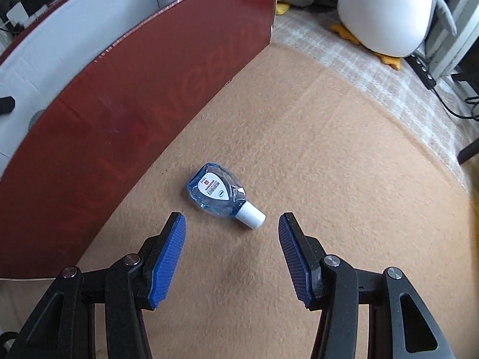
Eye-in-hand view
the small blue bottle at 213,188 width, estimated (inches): 1.1
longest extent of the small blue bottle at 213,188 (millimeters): 55
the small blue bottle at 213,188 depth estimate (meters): 0.144
